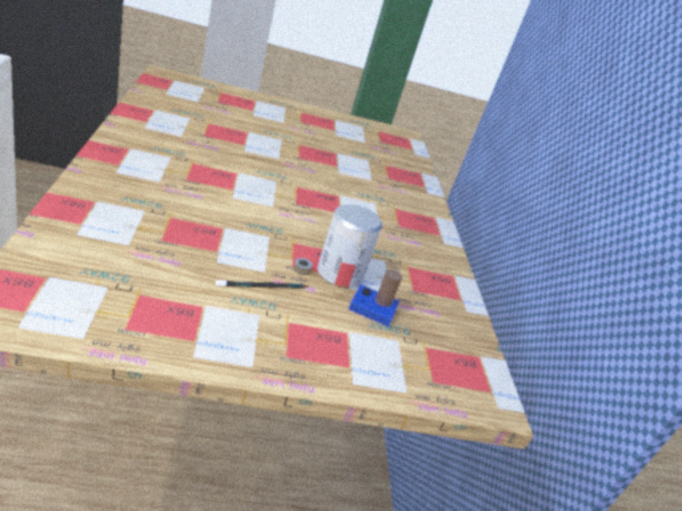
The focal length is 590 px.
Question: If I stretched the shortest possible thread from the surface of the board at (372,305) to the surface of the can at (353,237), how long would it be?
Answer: 0.3 in.

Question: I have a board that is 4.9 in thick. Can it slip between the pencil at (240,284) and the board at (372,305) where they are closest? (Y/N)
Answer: N.

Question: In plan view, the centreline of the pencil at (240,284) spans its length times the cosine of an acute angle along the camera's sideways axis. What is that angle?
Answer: 17°.

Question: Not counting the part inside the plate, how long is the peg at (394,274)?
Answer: 2.0 in.

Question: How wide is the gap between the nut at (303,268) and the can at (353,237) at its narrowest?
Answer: 0.4 in.

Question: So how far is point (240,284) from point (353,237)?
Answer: 6.9 in.

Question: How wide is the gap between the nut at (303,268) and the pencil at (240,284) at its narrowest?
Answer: 1.1 in.

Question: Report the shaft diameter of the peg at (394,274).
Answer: 1.0 in.

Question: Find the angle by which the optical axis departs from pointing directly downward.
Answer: 58°.

